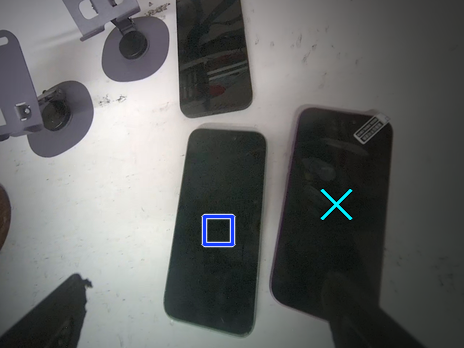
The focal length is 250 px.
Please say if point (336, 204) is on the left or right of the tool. right
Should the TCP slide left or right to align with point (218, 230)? right
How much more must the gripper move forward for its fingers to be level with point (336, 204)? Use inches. 3.4
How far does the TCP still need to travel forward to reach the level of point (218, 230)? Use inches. 3.4
